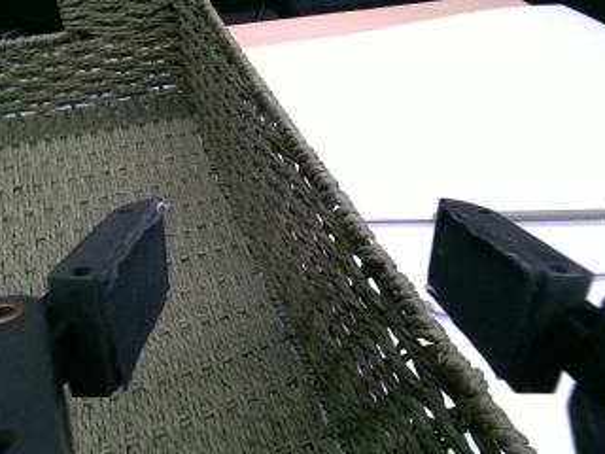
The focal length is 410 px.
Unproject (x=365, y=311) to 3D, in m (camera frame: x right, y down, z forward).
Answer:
(0.023, 0.031, 0.154)

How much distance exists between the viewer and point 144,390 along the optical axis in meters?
0.208

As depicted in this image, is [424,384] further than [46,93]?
No

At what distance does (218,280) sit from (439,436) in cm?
16.1

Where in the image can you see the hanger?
[534, 216]

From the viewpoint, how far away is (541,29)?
58.2 centimetres

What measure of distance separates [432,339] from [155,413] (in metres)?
0.150

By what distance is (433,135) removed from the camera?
15.57 inches

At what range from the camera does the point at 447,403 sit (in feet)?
0.410

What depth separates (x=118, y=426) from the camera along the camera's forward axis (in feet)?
0.641

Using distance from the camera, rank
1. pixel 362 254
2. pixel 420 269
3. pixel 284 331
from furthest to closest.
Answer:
pixel 420 269
pixel 284 331
pixel 362 254

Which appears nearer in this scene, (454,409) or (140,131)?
(454,409)

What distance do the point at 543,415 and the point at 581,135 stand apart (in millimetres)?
307

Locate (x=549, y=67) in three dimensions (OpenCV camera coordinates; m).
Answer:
(0.297, -0.193, 0.514)

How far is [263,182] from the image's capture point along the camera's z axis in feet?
0.728

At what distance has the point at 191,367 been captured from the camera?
21.9 cm

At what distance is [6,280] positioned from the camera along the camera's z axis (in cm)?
23.5

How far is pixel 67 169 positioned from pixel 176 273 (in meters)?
0.129
